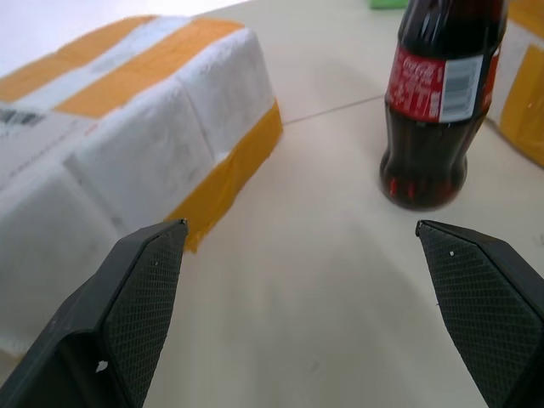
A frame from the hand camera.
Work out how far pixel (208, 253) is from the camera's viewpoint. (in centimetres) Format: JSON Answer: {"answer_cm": 23.9}
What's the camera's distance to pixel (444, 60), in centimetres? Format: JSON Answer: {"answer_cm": 15.5}
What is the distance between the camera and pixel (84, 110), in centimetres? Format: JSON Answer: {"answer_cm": 19.6}
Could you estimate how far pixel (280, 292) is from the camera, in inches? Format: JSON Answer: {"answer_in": 8.1}
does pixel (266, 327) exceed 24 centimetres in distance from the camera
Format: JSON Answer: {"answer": false}
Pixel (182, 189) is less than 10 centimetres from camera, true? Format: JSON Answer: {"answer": false}
